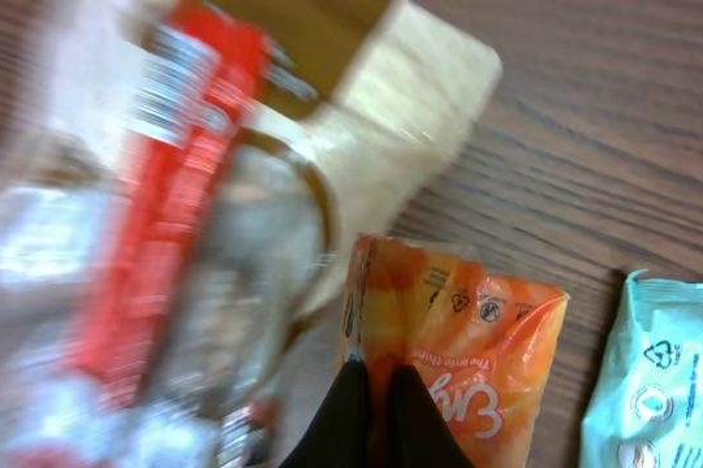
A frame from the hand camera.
[request] To reach the barcode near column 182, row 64, which vertical direction in the picture must the teal packet travel?
[reply] Up.
[request] right or left: where does the teal packet have to go to get to the snack bag near column 439, row 317?
[reply] Left.
[request] Would the barcode have to shift to the right or to the left to be centred horizontally in the shot?
[reply] Right.
[request] To get to the barcode, does the snack bag near column 439, row 317 need to travel up or down in the frame?
[reply] Up.
